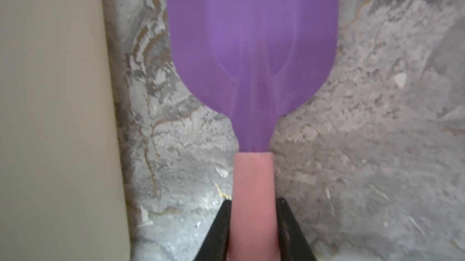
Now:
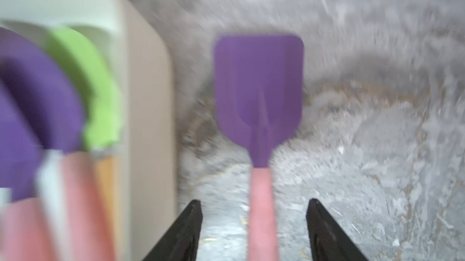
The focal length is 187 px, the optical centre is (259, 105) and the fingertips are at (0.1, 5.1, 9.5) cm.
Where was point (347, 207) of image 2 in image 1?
[403, 187]
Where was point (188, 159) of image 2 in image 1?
[138, 96]
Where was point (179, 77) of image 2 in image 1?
out of view
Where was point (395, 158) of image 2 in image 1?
out of view
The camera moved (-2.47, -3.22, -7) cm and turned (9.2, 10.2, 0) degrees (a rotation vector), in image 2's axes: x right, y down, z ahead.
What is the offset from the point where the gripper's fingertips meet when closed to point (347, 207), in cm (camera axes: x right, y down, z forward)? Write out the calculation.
In image 1: (403, 187)
Lens distortion: small
With the camera's turn undone = (403, 187) rotated by (-9.2, -10.2, 0) degrees = (365, 214)
Disparity in x = 365 - 347 = 18 px
Pixels from centre = 365 - 259 = 106 px
Depth = (focal length · move right - pixels from centre · move ahead) / disparity = (187 · (-2.47) - 106 · (-7)) / 18 = (-461.89 - (-742)) / 18 = 280.11 / 18 = 15.6 cm
Right of the camera ≈ 7.4 cm
Down from the camera ≈ 8.0 cm
From the fingertips = (right, down, depth) - fingertips = (7.4, 8.0, 15.6) - (0.1, 5.1, 9.5) = (7.3, 2.9, 6.1) cm
Is that point where the fingertips would close? no
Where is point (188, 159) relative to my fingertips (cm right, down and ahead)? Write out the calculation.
In image 1: (138, 96)
Lens distortion: small
With the camera's turn undone = (138, 96) rotated by (-9.2, -10.2, 0) degrees = (83, 127)
Disparity in x = 83 - 188 = -105 px
Pixels from centre = 83 - 259 = -176 px
Depth = (focal length · move right - pixels from centre · move ahead) / disparity = (187 · (-2.47) - (-176) · (-7)) / (-105) = (-461.89 - 1232) / (-105) = -1693.89 / (-105) = 16.1 cm
Right of the camera ≈ -6.1 cm
Down from the camera ≈ 4.4 cm
From the fingertips = (right, down, depth) - fingertips = (-6.1, 4.4, 16.1) - (0.1, 5.1, 9.5) = (-6.2, -0.7, 6.6) cm
Is that point where the fingertips would close? no
